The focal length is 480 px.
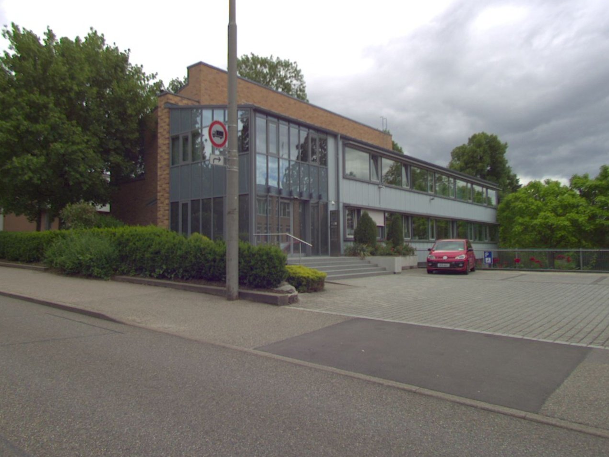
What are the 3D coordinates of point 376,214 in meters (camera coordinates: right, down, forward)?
(3.71, -0.73, 25.35)

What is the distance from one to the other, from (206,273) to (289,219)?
27.9 feet

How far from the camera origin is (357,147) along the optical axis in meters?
24.2

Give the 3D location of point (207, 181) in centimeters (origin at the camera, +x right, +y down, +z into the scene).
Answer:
(-405, -191, 1956)

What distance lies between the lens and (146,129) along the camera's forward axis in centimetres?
2484

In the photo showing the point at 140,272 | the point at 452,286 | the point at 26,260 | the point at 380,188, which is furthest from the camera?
the point at 380,188

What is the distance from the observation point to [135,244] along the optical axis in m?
13.4

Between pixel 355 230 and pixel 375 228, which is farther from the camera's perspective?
pixel 355 230

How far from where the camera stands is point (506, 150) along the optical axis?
58.0m

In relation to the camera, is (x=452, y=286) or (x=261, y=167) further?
(x=261, y=167)

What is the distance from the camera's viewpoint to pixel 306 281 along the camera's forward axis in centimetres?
1242

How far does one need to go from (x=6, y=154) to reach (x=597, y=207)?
40181 millimetres

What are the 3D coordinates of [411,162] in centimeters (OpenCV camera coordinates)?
(629, -384, 2905)

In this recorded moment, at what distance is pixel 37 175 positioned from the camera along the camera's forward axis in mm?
19172

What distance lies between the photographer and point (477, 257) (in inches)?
947

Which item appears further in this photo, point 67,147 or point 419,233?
point 419,233

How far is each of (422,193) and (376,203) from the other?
600 centimetres

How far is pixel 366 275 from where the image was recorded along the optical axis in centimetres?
1832

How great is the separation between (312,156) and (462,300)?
37.1 feet

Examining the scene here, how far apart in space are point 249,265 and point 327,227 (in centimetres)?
1120

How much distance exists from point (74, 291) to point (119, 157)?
12.3 m

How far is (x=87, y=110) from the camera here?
2096 cm

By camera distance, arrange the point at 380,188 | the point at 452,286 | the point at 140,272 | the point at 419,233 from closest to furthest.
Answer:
1. the point at 140,272
2. the point at 452,286
3. the point at 380,188
4. the point at 419,233
